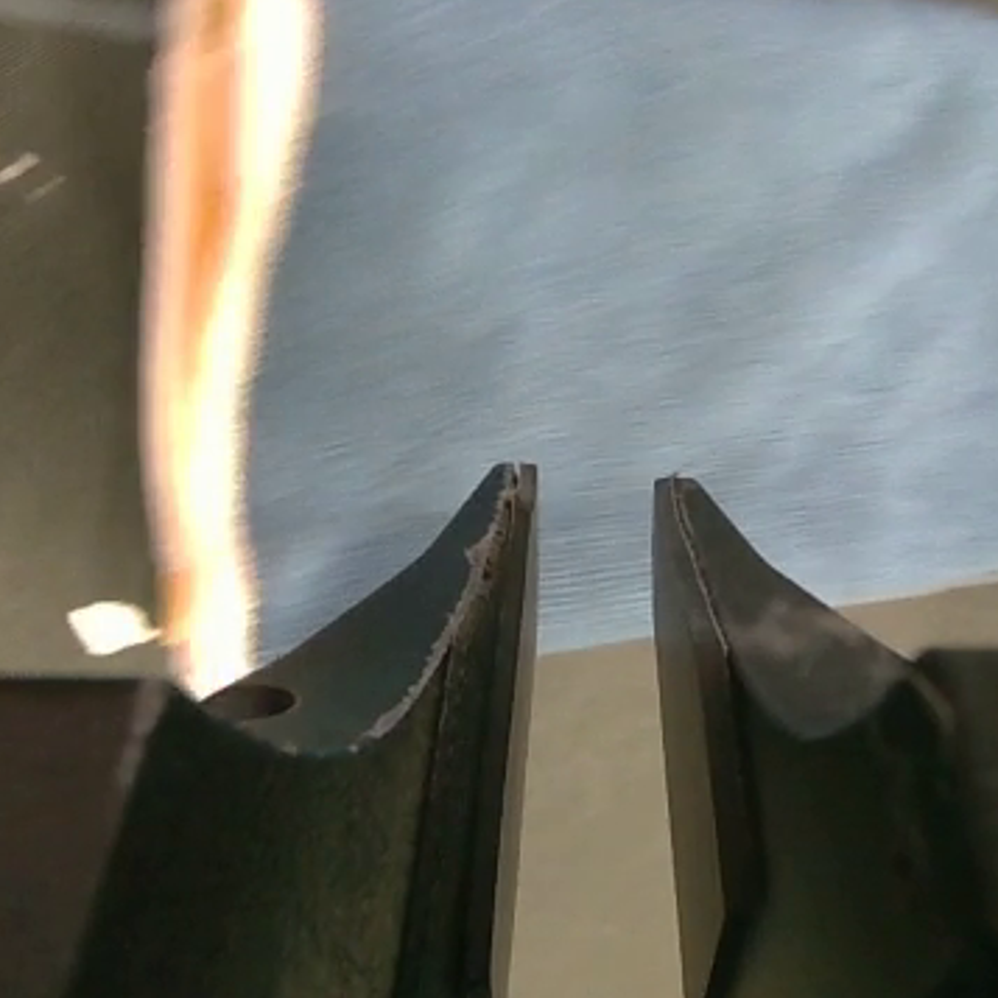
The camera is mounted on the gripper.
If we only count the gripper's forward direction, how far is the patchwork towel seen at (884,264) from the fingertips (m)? 0.088 meters
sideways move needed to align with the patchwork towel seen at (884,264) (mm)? Right 63 millimeters
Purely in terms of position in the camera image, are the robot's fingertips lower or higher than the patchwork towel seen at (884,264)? Lower
